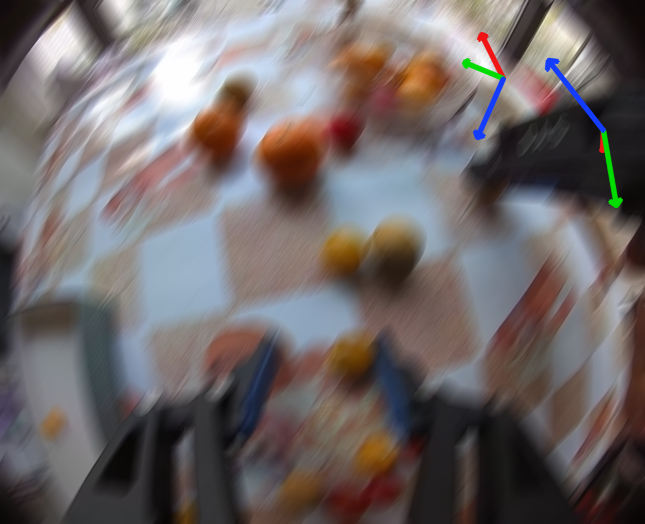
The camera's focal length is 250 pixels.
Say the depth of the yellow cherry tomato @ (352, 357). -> around 4.3 inches
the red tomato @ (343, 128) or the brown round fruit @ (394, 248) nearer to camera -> the brown round fruit
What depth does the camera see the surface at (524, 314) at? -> around 5.0 inches
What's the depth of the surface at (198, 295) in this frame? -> around 5.2 inches
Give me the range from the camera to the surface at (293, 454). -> around 4.5 inches
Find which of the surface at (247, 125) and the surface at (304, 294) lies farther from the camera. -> the surface at (247, 125)
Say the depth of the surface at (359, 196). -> around 5.6 inches
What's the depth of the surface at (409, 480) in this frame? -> around 4.3 inches
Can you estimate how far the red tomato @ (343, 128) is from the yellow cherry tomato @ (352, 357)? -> around 5.2 inches
